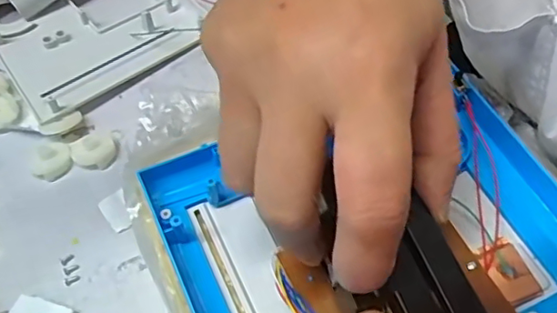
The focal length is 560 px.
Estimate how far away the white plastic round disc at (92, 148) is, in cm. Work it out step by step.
Endpoints: (70, 149), (117, 149)
Actual span ≈ 2.6 cm
Span in pixels = 117 - 70 = 47 px
Distance = focal length × actual span / span in pixels = 560 × 2.6 / 47 = 31.0 cm
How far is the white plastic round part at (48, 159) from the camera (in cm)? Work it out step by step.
Endpoints: (30, 161), (72, 161)
Actual span ≈ 2.2 cm
Span in pixels = 72 - 30 = 42 px
Distance = focal length × actual span / span in pixels = 560 × 2.2 / 42 = 29.3 cm
